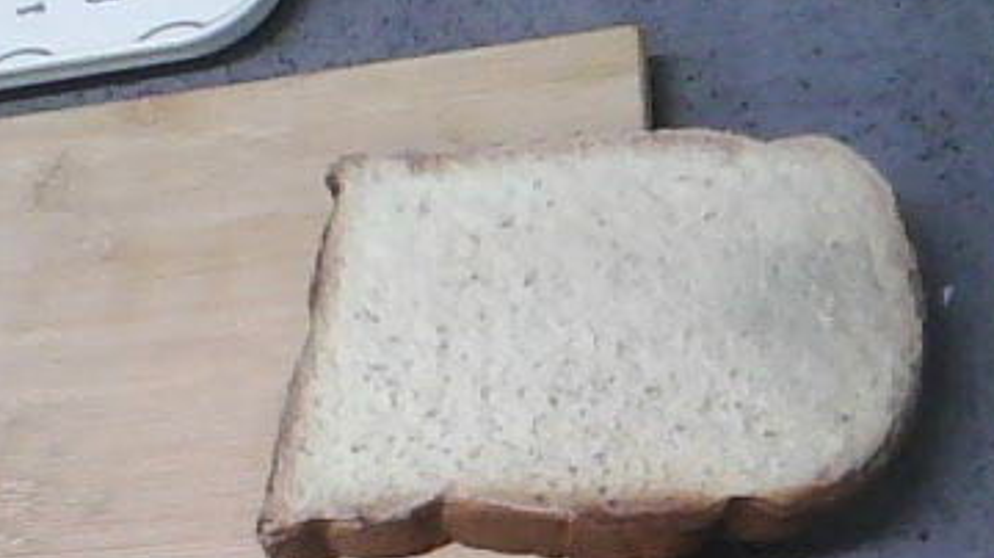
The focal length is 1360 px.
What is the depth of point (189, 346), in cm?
35.0
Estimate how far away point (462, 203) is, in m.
0.331
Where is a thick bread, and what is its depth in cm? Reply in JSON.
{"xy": [619, 349], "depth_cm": 29.5}
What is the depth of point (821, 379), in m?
0.279
